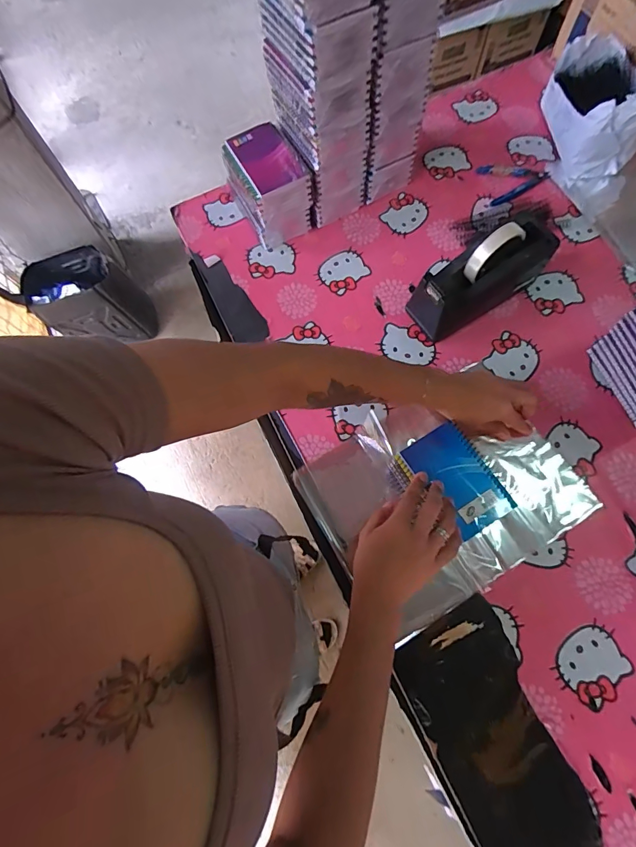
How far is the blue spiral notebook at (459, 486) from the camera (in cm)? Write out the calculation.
Endpoints: (422, 436), (490, 525)
Physical size ≈ 13.9 cm
Size in pixels = √((490 - 422)² + (525 - 436)²) = 112 px
Focal length ≈ 410 px
Depth = focal length · physical size / size in pixels = 410 · 13.9 / 112 = 50.9 cm
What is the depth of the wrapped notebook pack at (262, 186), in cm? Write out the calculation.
Endpoints: (246, 130), (297, 237)
Physical size ≈ 19.0 cm
Size in pixels = √((297 - 246)² + (237 - 130)²) = 119 px
Depth = focal length · physical size / size in pixels = 410 · 19.0 / 119 = 65.5 cm
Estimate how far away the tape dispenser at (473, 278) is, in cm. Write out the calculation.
Endpoints: (415, 323), (547, 225)
Physical size ≈ 23.7 cm
Size in pixels = √((547 - 415)² + (323 - 225)²) = 164 px
Depth = focal length · physical size / size in pixels = 410 · 23.7 / 164 = 59.2 cm
